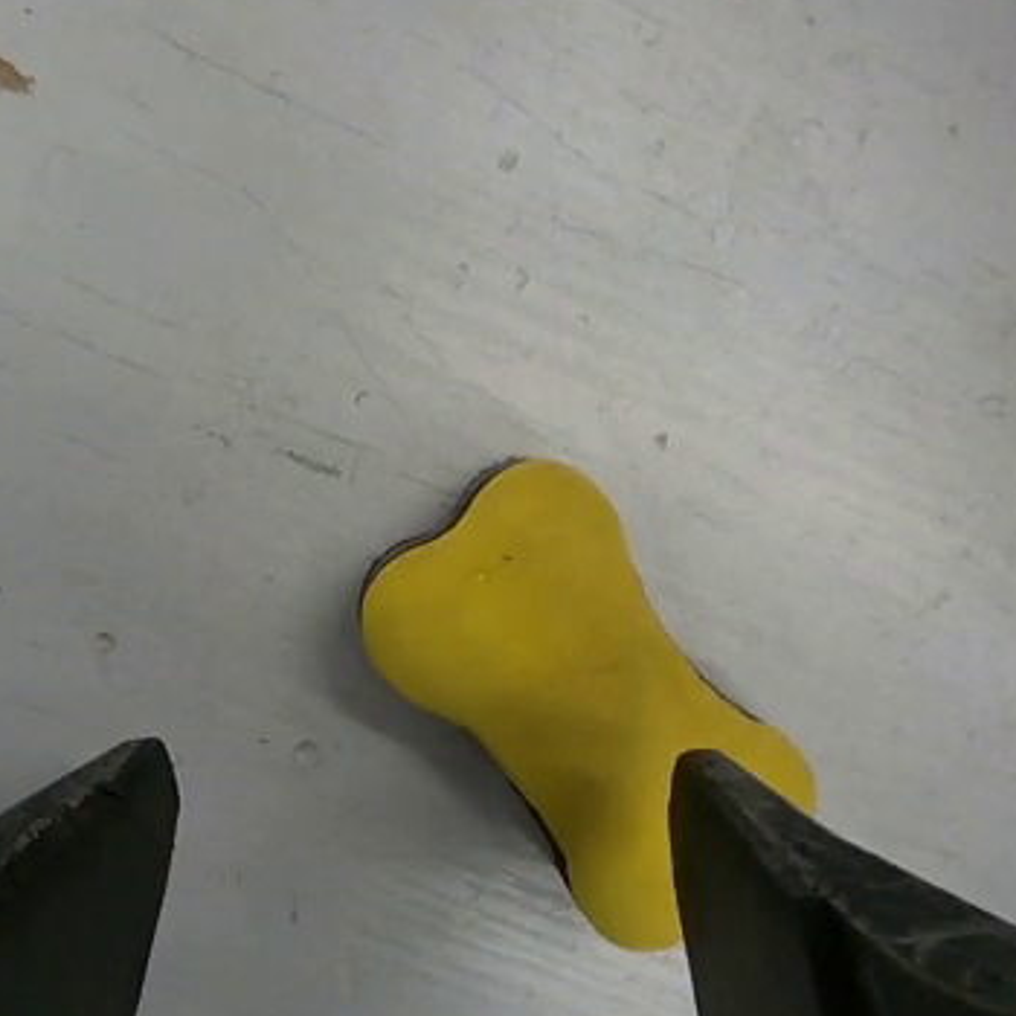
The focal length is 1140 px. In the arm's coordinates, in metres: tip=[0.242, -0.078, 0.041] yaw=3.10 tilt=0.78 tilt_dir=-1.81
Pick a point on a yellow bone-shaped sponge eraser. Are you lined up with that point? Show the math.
Yellow bone-shaped sponge eraser: at (515, 625)
Going straight down, the gripper lands at: (388, 725)
Offset right in the image ≈ 0.015 m
Offset up in the image ≈ 0.018 m
Image right, in the arm's axes = (cos(yaw), sin(yaw)) = (cos(3.10), sin(3.10)) = (-0.999, 0.042)
Image up, in the arm's axes = (-sin(yaw), cos(yaw)) = (-0.042, -0.999)
Move = offset right × image right + offset up × image up = 0.015 × (-0.999, 0.042) + 0.018 × (-0.042, -0.999) = (-0.016, -0.017) m
Goal = tip + move = (0.242, -0.078) + (-0.016, -0.017) = (0.226, -0.095) m
Length of the move = √((-0.016)² + (-0.017)²) = 0.023 m
Lined up (within 0.02 m)? 0.023 ≥ 0.02, so no
